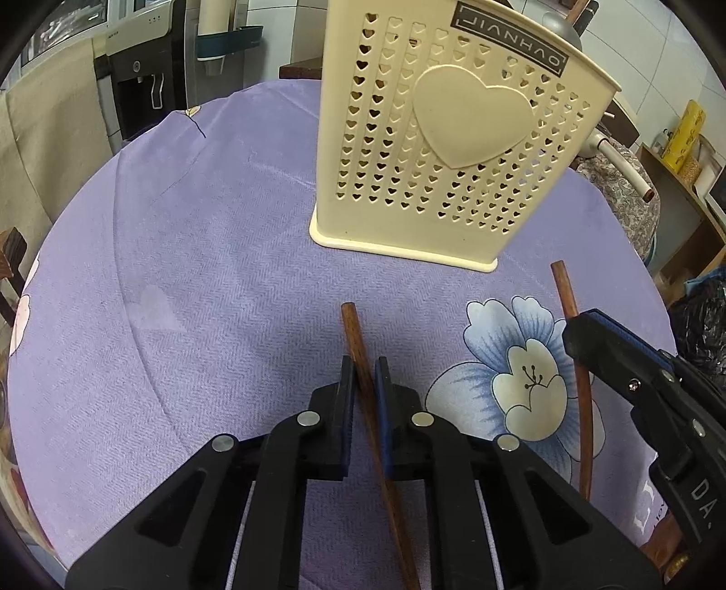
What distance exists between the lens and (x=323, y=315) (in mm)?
144

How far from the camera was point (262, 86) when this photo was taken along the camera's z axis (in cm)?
33.0

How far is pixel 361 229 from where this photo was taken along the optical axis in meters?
0.163

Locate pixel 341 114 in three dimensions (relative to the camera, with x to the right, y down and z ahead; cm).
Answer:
(-0.9, -7.7, 10.3)

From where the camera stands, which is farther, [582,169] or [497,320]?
[582,169]

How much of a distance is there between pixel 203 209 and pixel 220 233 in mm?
32

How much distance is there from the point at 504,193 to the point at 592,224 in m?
0.265

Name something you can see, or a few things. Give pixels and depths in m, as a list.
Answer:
- lilac cloth (204, 272): 0.145 m

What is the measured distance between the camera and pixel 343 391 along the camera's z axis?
9.3 centimetres

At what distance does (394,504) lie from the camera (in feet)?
0.308

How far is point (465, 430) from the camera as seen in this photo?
0.392 ft

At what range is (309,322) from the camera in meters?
0.140

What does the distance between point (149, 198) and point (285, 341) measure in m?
0.178

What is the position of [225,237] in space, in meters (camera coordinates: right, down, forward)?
(-0.088, -0.036, 0.162)

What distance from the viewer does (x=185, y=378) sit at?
0.361 feet

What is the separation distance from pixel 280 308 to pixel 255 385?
0.043 m

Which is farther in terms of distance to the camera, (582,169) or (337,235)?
(582,169)

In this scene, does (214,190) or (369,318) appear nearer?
(369,318)
